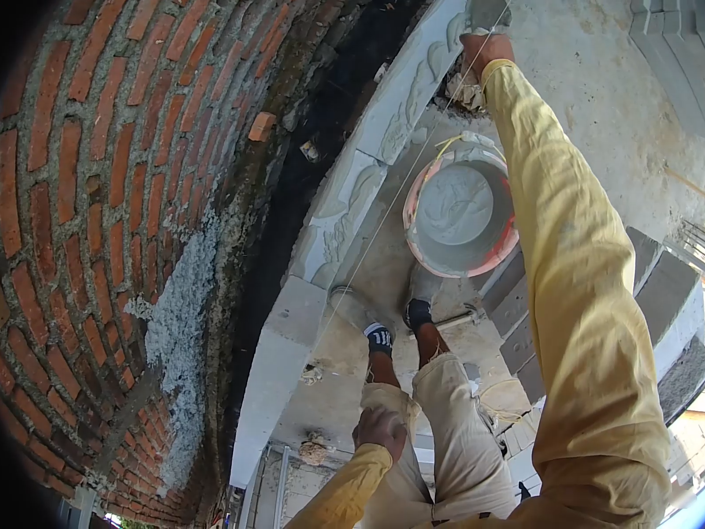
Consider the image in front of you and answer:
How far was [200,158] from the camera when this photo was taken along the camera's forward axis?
633 mm

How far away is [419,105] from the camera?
0.436 meters

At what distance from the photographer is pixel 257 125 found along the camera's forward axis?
2.702 feet

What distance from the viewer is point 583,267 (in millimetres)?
138

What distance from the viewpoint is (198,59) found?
0.374 metres

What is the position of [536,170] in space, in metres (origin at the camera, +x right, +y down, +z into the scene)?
(0.155, -0.080, 0.181)

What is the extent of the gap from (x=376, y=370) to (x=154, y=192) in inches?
28.72

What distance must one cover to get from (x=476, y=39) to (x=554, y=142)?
0.200 m

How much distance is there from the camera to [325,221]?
1.842 feet

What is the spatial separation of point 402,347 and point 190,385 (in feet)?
3.820

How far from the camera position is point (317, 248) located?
0.591 metres

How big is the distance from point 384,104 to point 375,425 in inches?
25.34

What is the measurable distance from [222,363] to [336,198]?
162.8 centimetres

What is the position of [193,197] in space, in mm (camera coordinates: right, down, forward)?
(-478, -193, 690)

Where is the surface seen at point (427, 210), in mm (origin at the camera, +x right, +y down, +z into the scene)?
(185, -135, 650)

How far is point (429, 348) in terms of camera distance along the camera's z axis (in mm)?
648

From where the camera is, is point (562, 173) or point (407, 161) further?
point (407, 161)

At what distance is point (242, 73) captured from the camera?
1.872 feet

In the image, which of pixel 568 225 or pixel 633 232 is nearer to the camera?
pixel 568 225

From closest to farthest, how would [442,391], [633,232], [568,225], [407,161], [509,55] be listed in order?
1. [568,225]
2. [509,55]
3. [633,232]
4. [442,391]
5. [407,161]

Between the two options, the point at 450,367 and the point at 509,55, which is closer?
the point at 509,55

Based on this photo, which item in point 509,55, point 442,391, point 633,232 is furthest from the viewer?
point 442,391

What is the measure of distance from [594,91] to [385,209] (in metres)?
0.833
